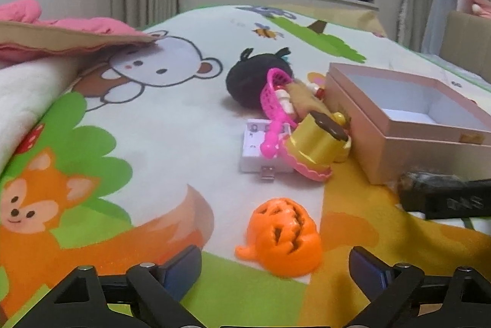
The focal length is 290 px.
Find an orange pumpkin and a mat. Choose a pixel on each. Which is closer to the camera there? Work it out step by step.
Orange pumpkin: at (283, 236), depth: about 16.1 cm
Mat: at (182, 128), depth: about 31.0 cm
Comparison: 16.1 < 31.0
Closer to the camera: orange pumpkin
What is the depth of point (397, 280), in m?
0.086
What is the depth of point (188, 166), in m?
0.257
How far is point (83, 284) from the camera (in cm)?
7.7
